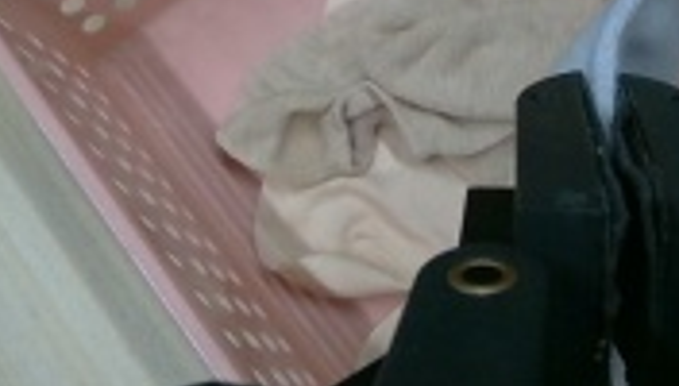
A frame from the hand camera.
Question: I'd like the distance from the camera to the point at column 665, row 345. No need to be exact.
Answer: 8 centimeters

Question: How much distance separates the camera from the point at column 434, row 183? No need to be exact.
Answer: 32 centimeters

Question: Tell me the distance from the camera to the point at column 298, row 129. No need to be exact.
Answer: 33 centimeters

